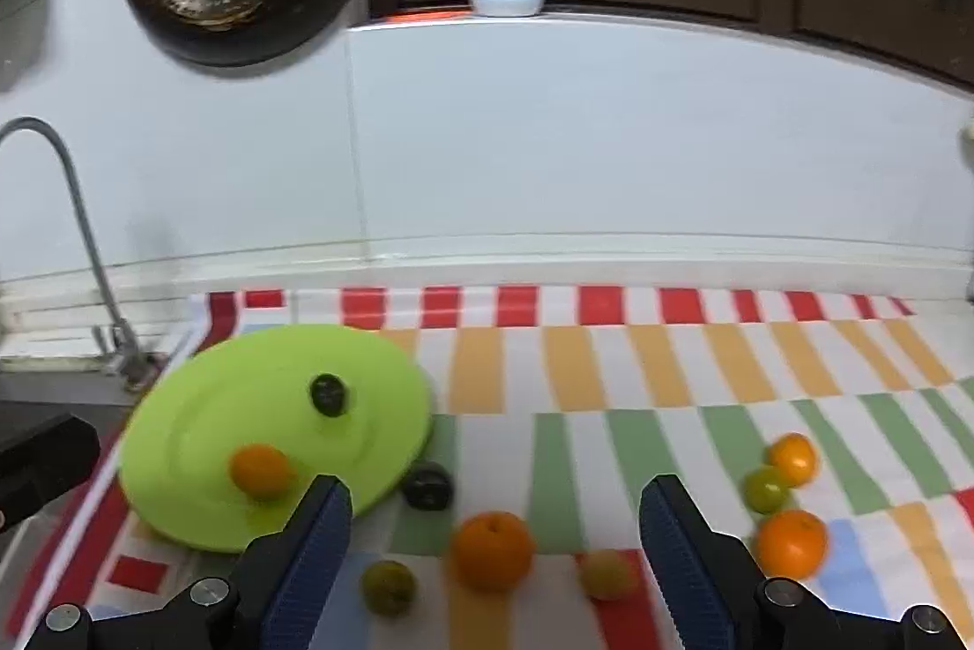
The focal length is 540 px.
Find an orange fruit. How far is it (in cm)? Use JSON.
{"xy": [494, 548], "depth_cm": 24.0}
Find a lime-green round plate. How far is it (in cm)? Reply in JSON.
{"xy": [240, 392], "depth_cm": 37.4}
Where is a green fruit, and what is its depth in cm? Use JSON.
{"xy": [387, 584], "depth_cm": 23.0}
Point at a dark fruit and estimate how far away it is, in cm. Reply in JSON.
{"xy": [426, 488], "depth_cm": 28.6}
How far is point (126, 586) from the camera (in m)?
0.23
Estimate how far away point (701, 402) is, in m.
0.37
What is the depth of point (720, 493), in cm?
29.9
